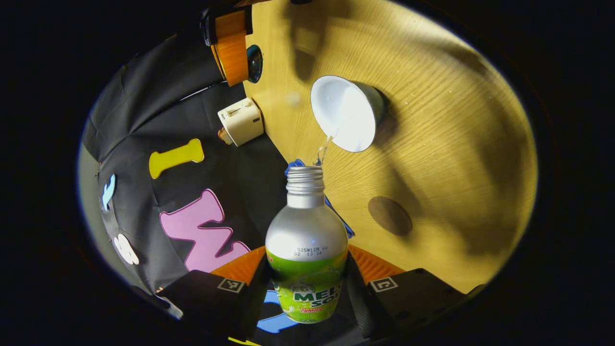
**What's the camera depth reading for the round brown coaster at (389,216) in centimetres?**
21.6

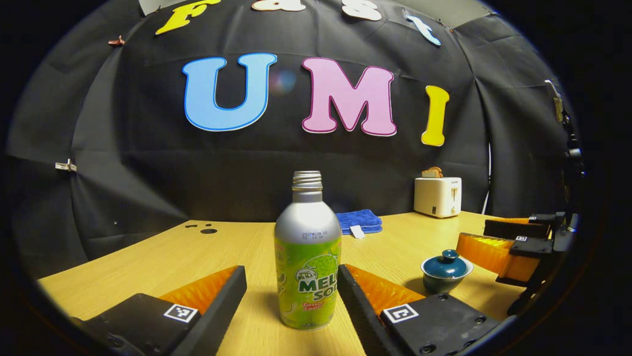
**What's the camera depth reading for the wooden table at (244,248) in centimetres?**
37.0

